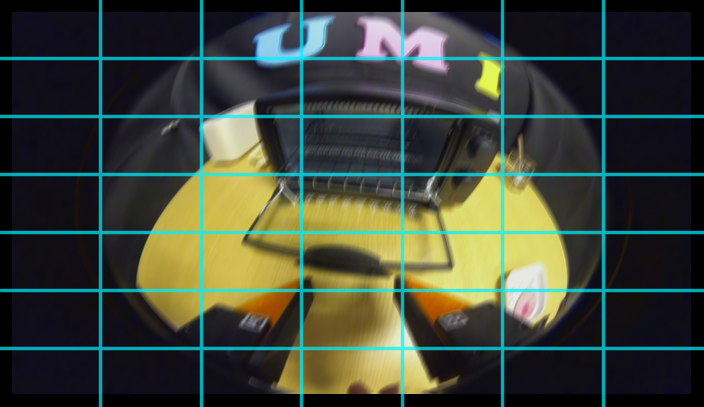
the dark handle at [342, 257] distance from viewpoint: 22.0 centimetres
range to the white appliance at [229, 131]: 31.3 centimetres
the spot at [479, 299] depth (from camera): 17.5 centimetres
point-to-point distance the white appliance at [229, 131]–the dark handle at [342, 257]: 44.0 centimetres
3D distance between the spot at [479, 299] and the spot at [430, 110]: 29.9 centimetres
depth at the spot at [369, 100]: 15.2 centimetres
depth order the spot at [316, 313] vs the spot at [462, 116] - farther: The spot at [316, 313]
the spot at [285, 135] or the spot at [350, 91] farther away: The spot at [285, 135]
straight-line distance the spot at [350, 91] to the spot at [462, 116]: 13.6 centimetres
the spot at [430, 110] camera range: 15.2 centimetres
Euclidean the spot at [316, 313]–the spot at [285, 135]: 29.4 centimetres
